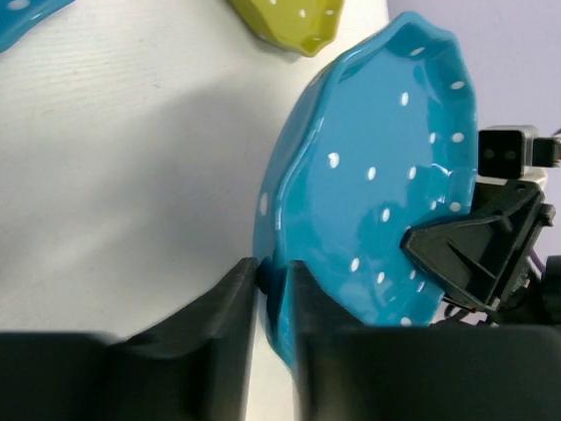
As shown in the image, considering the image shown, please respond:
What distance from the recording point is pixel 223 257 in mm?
288

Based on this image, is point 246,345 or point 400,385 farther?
point 246,345

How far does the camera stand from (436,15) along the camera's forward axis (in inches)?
23.38

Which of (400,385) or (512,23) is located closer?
(400,385)

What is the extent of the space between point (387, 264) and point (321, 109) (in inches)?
4.66

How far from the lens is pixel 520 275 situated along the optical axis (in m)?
0.280

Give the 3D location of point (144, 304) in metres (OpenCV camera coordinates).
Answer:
(-0.081, 0.056, 0.232)

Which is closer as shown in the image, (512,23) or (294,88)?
(294,88)

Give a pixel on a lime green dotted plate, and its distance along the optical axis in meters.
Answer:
[282, 13], 0.330 meters

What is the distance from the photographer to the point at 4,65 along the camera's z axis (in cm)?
17.1

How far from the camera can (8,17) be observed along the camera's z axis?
15.5 cm

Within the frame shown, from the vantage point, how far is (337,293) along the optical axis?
20.1cm

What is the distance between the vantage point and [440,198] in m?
0.255

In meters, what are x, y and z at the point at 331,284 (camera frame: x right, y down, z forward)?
(0.026, 0.038, 0.197)

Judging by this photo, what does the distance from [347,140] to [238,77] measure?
14.4 cm

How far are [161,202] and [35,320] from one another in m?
0.092

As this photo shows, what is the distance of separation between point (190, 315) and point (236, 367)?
0.62 inches

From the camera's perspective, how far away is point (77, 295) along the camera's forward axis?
0.198m

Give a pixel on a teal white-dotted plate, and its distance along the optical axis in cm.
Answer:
(372, 178), 20.5 cm
